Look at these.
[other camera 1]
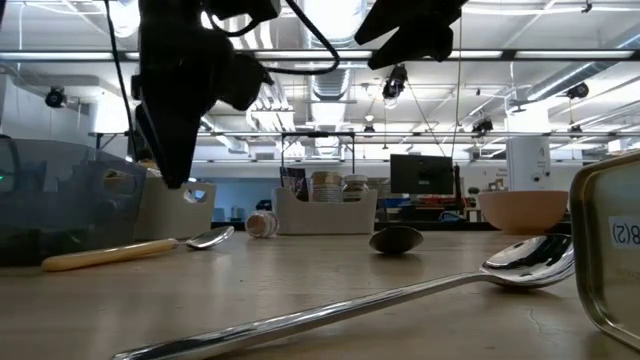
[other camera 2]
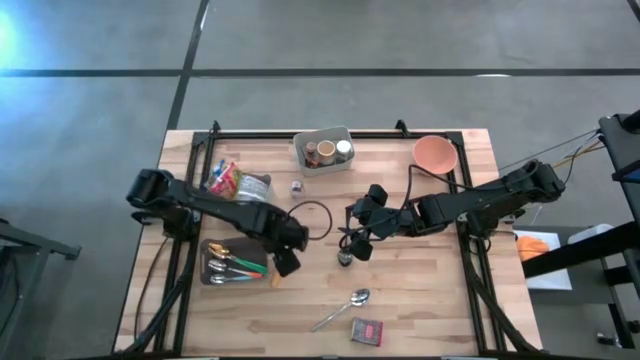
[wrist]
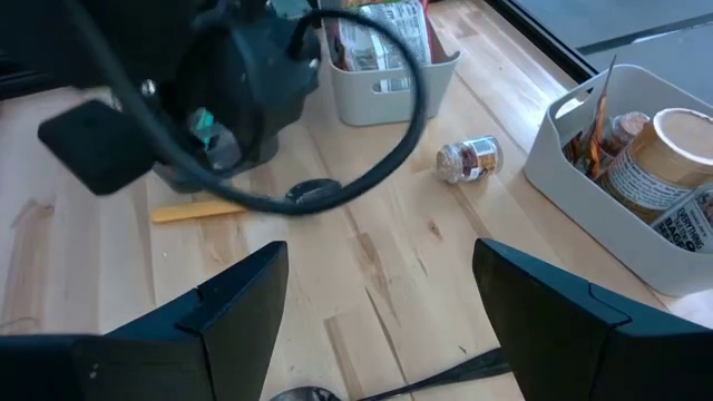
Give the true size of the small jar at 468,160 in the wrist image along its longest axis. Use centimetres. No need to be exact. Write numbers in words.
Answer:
Six centimetres.
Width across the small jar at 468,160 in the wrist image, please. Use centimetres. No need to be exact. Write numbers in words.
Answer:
Four centimetres.
